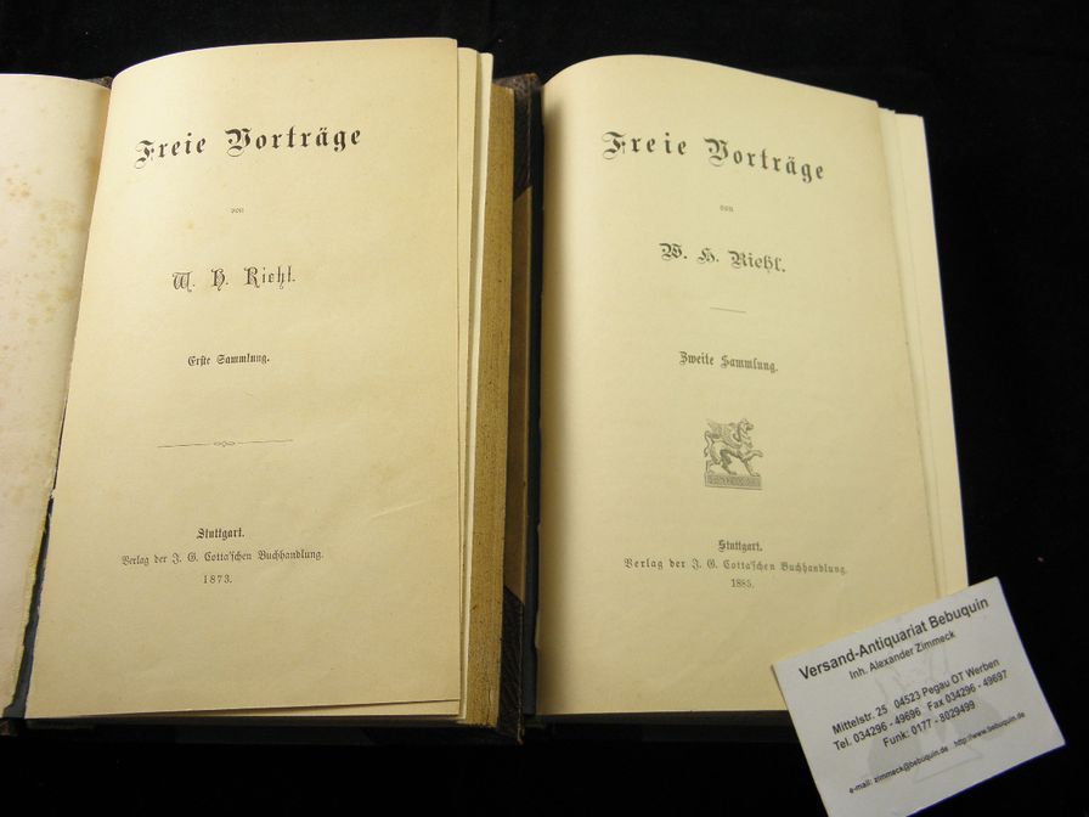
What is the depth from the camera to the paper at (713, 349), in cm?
37.5
